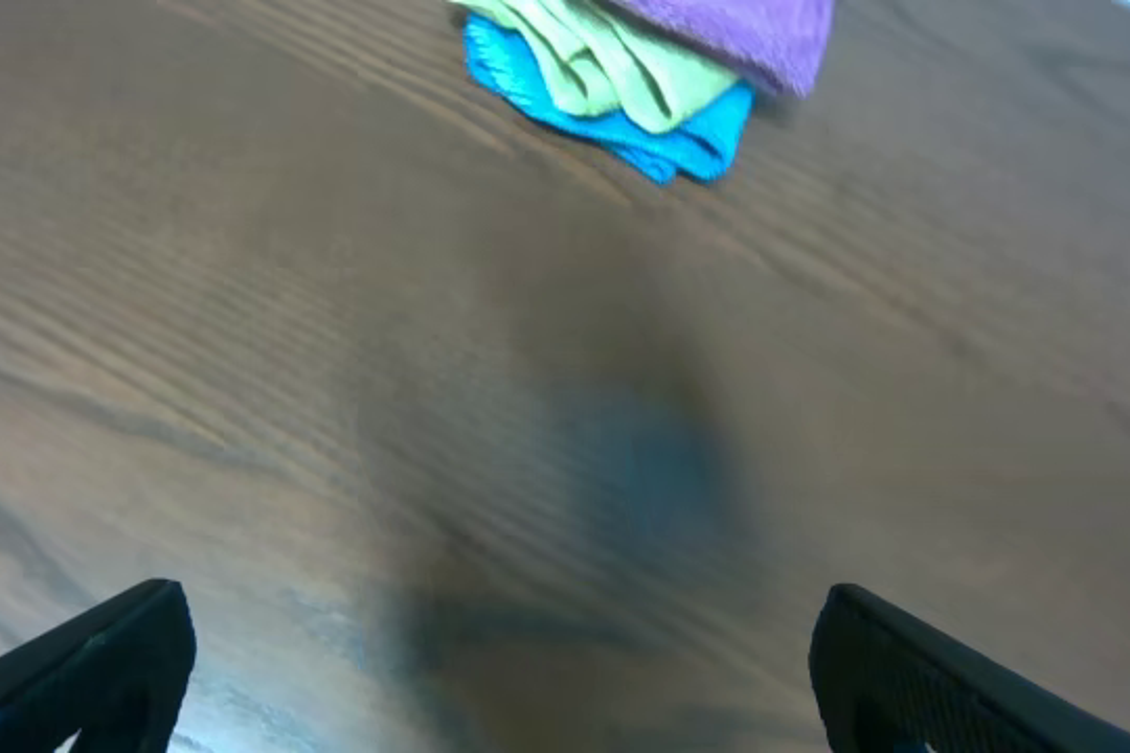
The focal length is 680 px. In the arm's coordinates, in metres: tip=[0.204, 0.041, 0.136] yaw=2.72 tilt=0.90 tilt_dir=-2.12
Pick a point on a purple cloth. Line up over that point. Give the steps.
Purple cloth: at (764, 34)
Going straight down, the gripper lands at: (420, 661)
Gap right in the picture ~ 0.135 m
Gap up in the picture ~ 0.257 m
Picture right, in the arm's axes = (cos(yaw), sin(yaw)) = (cos(2.72), sin(2.72)) = (-0.912, 0.409)
Picture up, in the arm's axes = (-sin(yaw), cos(yaw)) = (-0.409, -0.912)
Move = gap right * picture right + gap up * picture up = 0.135 * (-0.912, 0.409) + 0.257 * (-0.409, -0.912) = (-0.228, -0.179) m
New position = tip + move = (0.204, 0.041) + (-0.228, -0.179) = (-0.024, -0.138) m
Distance to move = sqrt((-0.228)**2 + (-0.179)**2) = 0.290 m
Lined up already (within 0.02 m)? 0.290 >= 0.02, so no
